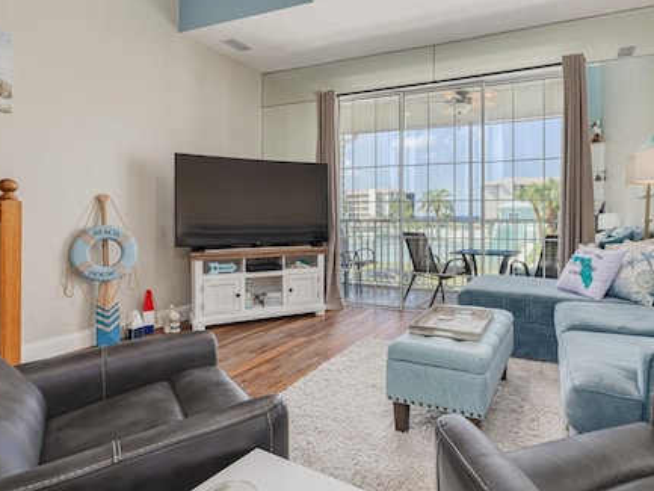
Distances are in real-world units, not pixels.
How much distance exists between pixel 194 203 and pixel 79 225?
0.87 metres

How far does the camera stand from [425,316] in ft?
7.17

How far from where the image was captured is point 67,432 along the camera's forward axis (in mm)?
1314

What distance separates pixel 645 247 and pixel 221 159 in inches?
143

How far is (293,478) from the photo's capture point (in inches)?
34.5

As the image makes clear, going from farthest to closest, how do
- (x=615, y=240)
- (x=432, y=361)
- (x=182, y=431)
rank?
(x=615, y=240) → (x=432, y=361) → (x=182, y=431)

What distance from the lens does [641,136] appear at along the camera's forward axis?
318 centimetres

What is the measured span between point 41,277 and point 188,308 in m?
1.30

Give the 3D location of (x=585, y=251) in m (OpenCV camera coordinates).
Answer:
(1.90, 0.05, 2.67)

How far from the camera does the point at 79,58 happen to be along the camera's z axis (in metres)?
3.31

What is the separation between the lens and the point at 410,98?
4566 mm

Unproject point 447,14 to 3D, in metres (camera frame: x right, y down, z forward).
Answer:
(1.08, -2.05, 3.27)

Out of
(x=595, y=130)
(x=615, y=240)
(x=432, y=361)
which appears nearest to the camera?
(x=432, y=361)

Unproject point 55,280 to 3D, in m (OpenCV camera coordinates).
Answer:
(-1.96, 0.24, 3.33)

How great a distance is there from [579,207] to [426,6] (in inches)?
87.7

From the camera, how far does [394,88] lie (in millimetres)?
4252

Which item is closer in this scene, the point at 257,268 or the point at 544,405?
the point at 544,405

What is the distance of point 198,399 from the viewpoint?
1412mm

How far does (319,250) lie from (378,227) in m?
1.20

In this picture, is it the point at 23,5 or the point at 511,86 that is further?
the point at 511,86

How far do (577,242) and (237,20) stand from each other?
366 cm

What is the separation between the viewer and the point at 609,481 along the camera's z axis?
0.91 m

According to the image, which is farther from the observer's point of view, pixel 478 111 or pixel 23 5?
pixel 478 111
